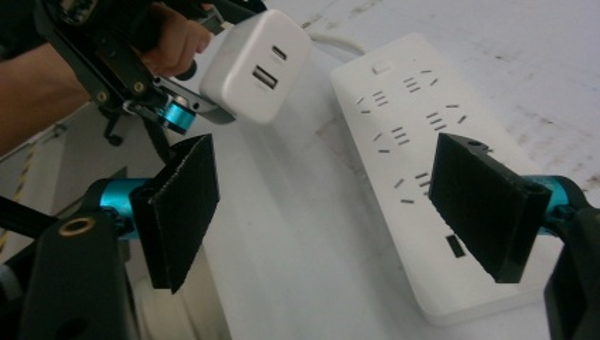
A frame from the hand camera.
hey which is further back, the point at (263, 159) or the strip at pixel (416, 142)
the point at (263, 159)

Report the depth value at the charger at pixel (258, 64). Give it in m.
approx. 0.152 m

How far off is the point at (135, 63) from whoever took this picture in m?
approx. 0.162 m

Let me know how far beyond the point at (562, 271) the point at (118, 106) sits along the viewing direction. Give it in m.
approx. 0.103 m

